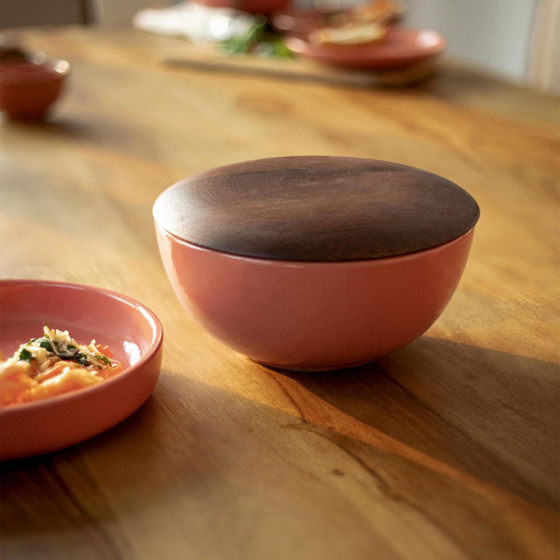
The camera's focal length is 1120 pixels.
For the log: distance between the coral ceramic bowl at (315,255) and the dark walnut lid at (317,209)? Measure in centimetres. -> 3.1 centimetres.
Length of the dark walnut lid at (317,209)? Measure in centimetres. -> 17.1 centimetres.
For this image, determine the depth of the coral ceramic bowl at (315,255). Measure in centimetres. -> 56.0 centimetres.
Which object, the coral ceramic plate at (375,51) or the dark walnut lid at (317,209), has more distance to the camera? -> The coral ceramic plate.
